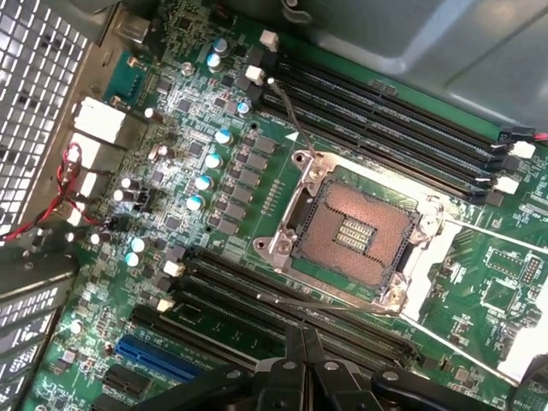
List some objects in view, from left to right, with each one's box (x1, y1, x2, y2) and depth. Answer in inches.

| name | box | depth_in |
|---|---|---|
| red and black wire | [0, 143, 98, 241] | 7.3 |
| green computer motherboard | [23, 1, 548, 411] | 8.0 |
| silver cylindrical capacitor | [90, 232, 112, 245] | 7.6 |
| black expansion slot | [103, 364, 152, 399] | 7.8 |
| silver cylindrical capacitor | [113, 189, 136, 202] | 7.6 |
| blue expansion slot | [115, 335, 202, 383] | 7.7 |
| silver cylindrical capacitor | [120, 177, 140, 191] | 7.6 |
| black expansion slot | [129, 305, 256, 371] | 7.7 |
| silver cylindrical capacitor | [144, 107, 164, 124] | 7.5 |
| silver cylindrical capacitor | [158, 145, 175, 159] | 7.5 |
| black expansion slot | [185, 265, 405, 371] | 7.7 |
| black RAM slot | [190, 265, 402, 366] | 7.7 |
| black RAM slot | [190, 287, 396, 372] | 7.8 |
| black RAM slot | [194, 248, 417, 356] | 7.7 |
| silver cylindrical capacitor | [206, 53, 223, 73] | 7.5 |
| silver cylindrical capacitor | [213, 38, 229, 58] | 7.5 |
| black RAM slot | [261, 101, 471, 200] | 7.7 |
| black RAM slot | [277, 71, 491, 168] | 7.5 |
| black RAM slot | [282, 56, 492, 152] | 7.6 |
| black RAM slot | [286, 89, 485, 188] | 7.6 |

